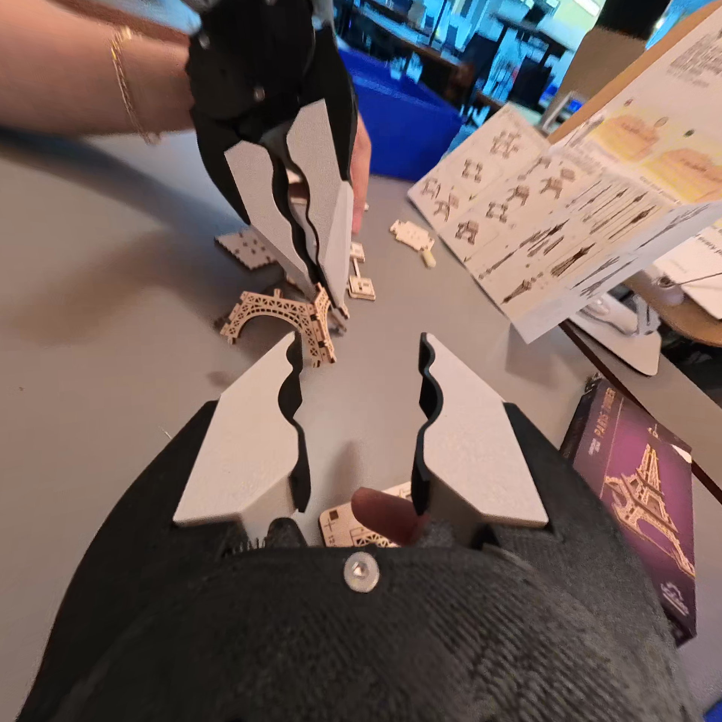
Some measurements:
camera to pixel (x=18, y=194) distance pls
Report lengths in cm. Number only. 22.3
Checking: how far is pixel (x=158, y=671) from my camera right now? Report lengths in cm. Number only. 4.0
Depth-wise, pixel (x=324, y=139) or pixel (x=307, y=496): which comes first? pixel (x=307, y=496)
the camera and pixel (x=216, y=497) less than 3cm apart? No
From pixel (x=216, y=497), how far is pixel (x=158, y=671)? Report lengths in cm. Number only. 2.8
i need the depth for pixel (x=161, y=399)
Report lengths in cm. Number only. 16.9
